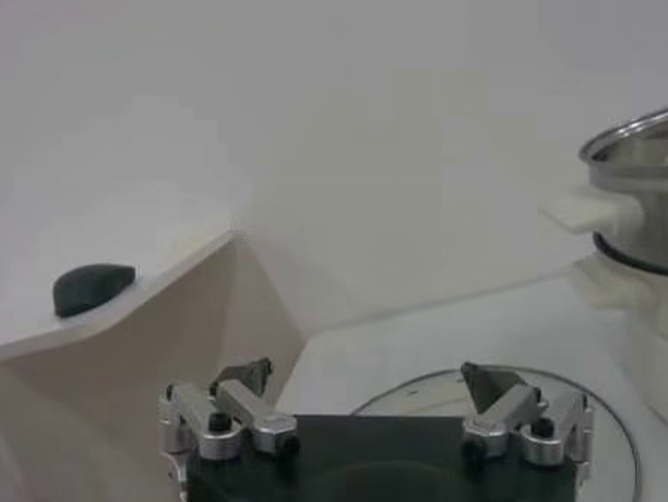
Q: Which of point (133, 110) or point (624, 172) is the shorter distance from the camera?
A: Point (624, 172)
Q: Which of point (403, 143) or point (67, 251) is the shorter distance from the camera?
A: Point (403, 143)
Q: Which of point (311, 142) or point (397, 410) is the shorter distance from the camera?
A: Point (397, 410)
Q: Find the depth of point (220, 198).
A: 0.773 m
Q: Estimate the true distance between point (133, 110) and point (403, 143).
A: 0.417 m
